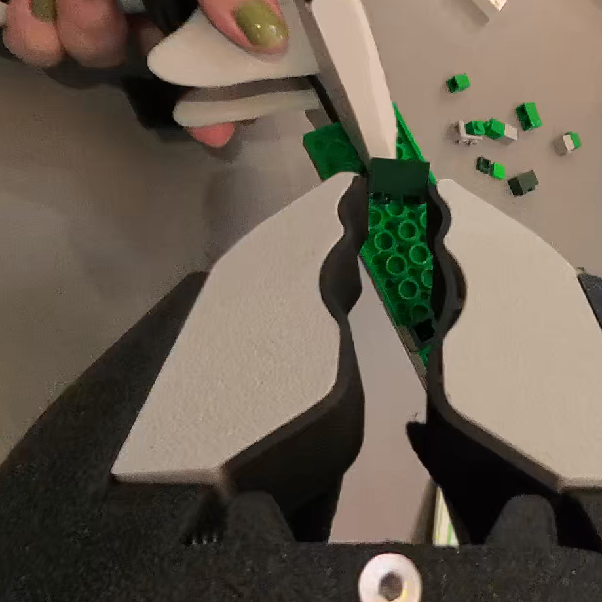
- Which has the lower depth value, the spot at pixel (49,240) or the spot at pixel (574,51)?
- The spot at pixel (49,240).
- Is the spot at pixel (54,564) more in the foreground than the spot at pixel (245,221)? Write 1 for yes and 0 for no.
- 1
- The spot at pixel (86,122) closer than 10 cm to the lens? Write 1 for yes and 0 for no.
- 0
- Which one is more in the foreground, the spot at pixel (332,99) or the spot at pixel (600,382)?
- The spot at pixel (600,382).
